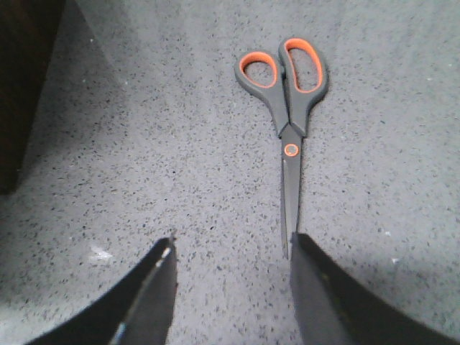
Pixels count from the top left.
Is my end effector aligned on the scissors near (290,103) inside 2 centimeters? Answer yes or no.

no

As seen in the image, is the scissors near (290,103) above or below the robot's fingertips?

above

